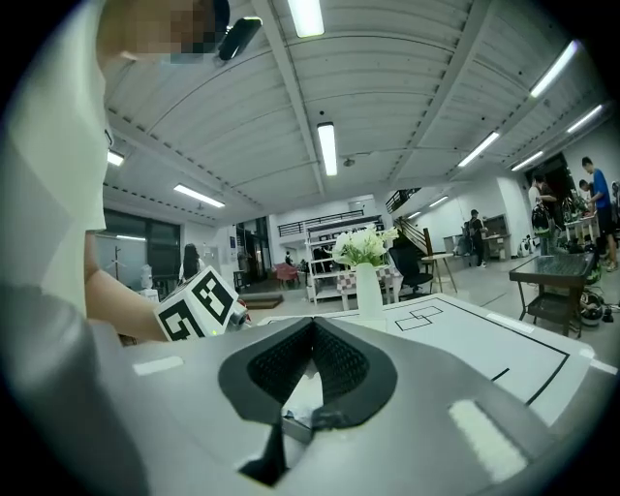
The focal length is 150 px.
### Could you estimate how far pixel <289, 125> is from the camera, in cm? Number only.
160.7

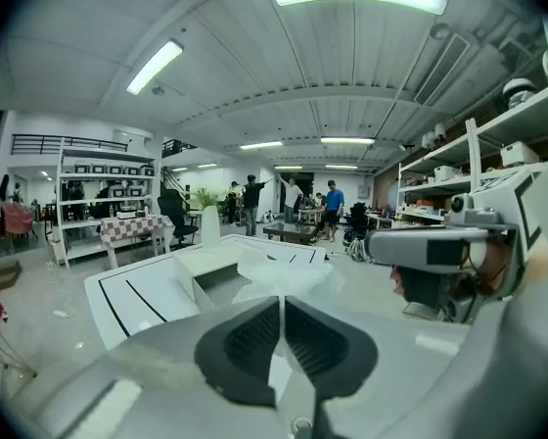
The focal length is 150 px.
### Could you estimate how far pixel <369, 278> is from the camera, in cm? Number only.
178.7

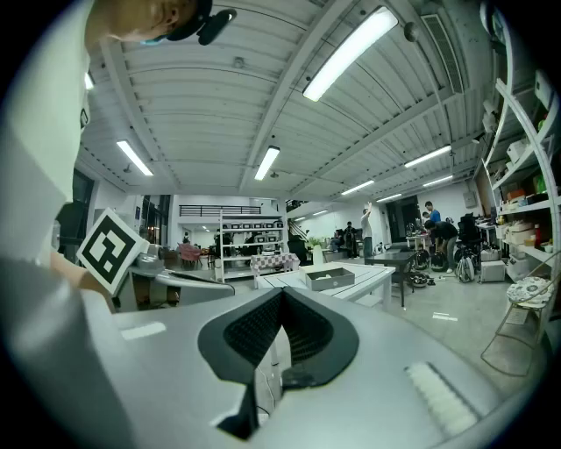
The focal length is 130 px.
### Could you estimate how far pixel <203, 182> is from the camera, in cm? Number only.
337.8

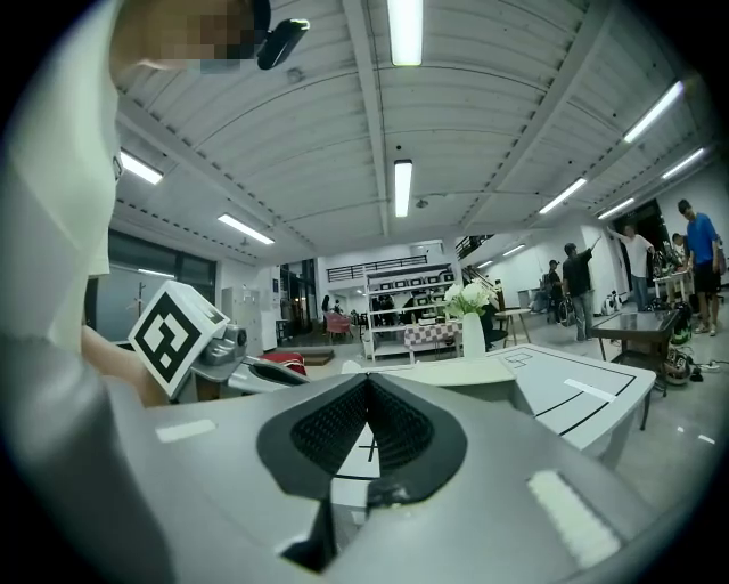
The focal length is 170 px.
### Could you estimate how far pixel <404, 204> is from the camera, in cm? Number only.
223.9

